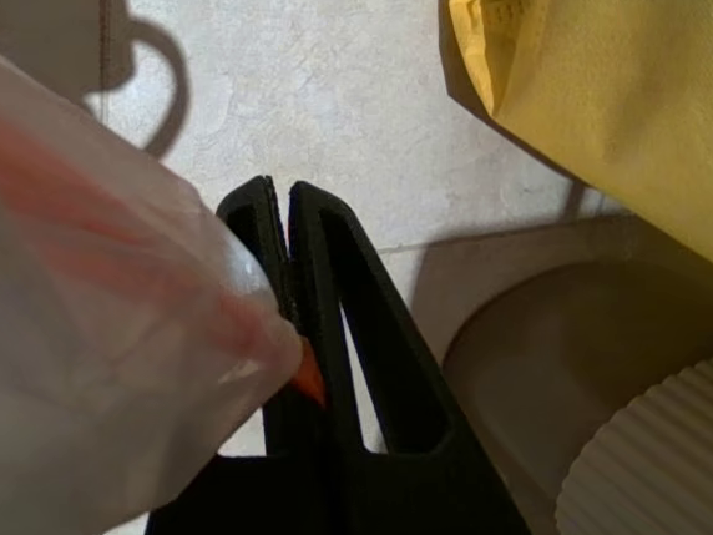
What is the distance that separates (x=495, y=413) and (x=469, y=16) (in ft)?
0.72

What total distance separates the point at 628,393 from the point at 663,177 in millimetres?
129

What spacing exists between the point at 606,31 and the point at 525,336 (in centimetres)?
19.4

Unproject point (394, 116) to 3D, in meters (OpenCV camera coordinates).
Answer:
(0.016, -0.072, 0.386)

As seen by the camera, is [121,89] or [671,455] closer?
[121,89]

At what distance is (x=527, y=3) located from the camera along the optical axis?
1.147ft

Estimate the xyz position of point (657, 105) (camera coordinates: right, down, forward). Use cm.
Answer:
(11.0, -6.1, 31.7)

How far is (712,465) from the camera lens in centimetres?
38.9

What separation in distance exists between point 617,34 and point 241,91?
0.15 meters

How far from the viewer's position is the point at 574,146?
0.35 m

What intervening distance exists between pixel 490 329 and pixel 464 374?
31 millimetres

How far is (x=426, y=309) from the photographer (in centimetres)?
46.8

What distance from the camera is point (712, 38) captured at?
29.2cm

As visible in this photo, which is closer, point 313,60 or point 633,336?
point 313,60

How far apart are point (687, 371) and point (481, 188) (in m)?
0.13

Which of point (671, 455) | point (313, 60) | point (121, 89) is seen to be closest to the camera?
point (121, 89)

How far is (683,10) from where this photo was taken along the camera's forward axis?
296 millimetres

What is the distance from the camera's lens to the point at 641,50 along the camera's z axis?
312 mm

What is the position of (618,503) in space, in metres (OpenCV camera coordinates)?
(0.121, 0.111, 0.406)

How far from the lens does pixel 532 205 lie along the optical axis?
1.547 feet

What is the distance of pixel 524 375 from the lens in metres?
0.45

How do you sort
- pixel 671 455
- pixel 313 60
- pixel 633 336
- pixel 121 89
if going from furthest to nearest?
pixel 633 336, pixel 671 455, pixel 313 60, pixel 121 89
